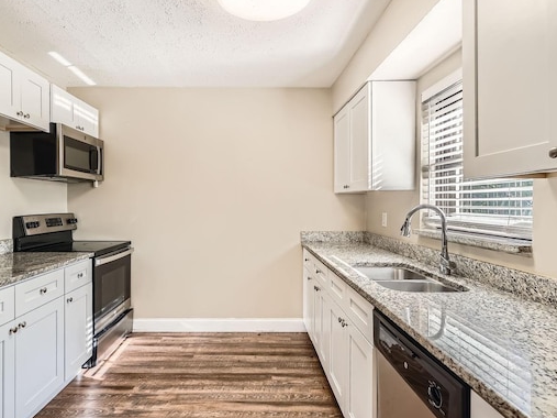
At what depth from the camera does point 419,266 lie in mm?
2076

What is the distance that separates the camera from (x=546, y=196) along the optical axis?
4.40 ft

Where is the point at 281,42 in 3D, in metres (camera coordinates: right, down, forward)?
(0.02, -1.16, 2.33)

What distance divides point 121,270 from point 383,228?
2331 millimetres

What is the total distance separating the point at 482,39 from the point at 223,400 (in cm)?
232

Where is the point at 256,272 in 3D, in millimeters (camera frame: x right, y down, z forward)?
(-219, 616, 3292)

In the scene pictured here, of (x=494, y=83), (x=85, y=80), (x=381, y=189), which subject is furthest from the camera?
(x=85, y=80)

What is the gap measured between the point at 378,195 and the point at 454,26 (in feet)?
5.09

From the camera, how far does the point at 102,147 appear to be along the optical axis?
3104mm

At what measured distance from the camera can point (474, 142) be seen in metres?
1.22

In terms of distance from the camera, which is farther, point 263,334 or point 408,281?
point 263,334

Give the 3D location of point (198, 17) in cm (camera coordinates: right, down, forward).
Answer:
(-48, -115, 200)

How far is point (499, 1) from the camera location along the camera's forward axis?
43.2 inches

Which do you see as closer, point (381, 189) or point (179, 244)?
point (381, 189)

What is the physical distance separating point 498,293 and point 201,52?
236 cm

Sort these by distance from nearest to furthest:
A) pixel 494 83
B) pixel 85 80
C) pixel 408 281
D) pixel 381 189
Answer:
pixel 494 83 → pixel 408 281 → pixel 381 189 → pixel 85 80

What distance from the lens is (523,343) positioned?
0.95 metres

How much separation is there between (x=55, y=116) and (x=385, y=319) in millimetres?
2645

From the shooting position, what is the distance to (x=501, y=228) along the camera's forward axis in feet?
5.43

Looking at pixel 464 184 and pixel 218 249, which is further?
pixel 218 249

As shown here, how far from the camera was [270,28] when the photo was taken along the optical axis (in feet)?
7.00

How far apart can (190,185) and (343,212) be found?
1507 millimetres

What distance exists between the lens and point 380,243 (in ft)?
9.42
